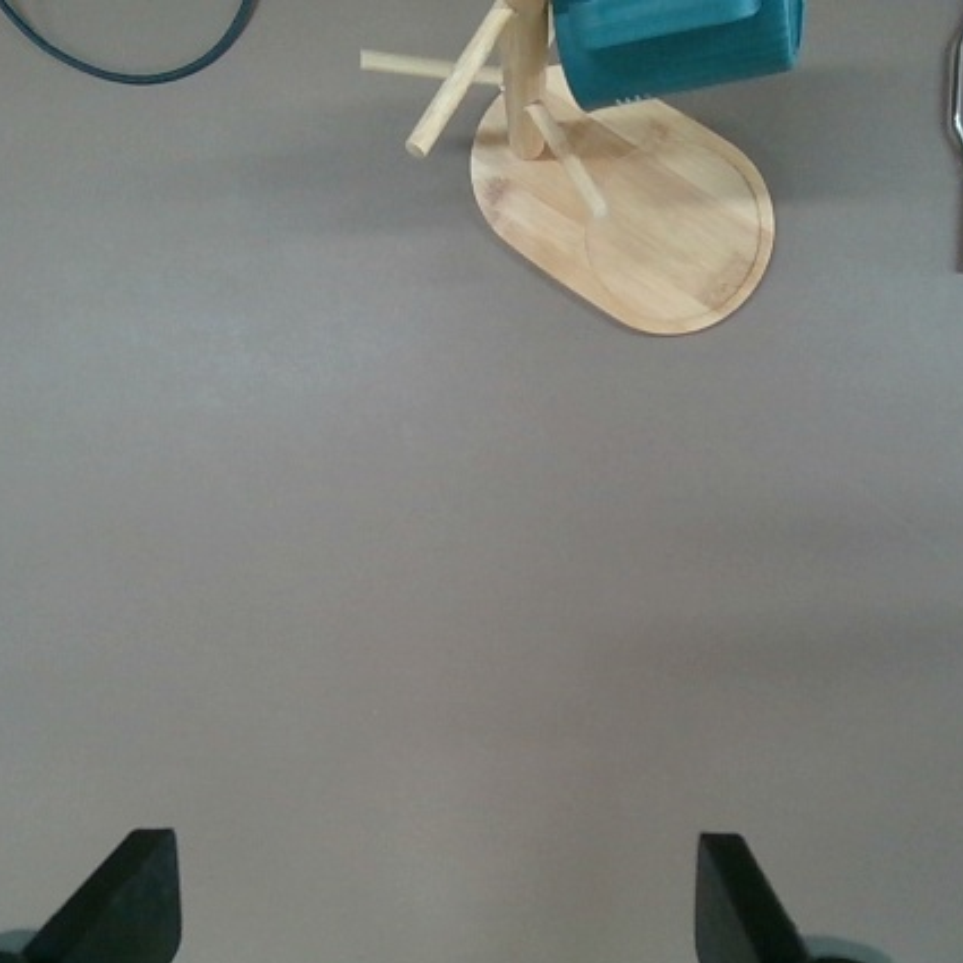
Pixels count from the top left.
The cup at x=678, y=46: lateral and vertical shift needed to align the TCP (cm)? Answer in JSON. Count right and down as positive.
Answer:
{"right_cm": 8.7, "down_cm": -25.4}
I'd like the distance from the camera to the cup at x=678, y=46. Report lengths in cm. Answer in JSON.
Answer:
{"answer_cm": 36.1}
